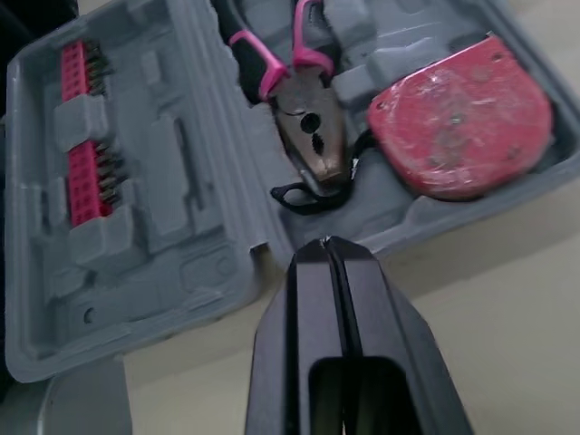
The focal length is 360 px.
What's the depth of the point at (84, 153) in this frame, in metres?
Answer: 0.180 metres
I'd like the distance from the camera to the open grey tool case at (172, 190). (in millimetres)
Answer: 163 millimetres
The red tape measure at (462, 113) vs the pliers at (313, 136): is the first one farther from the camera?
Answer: no
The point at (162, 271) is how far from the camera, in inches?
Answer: 6.4 inches
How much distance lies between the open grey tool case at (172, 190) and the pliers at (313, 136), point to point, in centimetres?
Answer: 6.9 centimetres
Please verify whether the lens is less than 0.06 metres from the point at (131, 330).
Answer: no
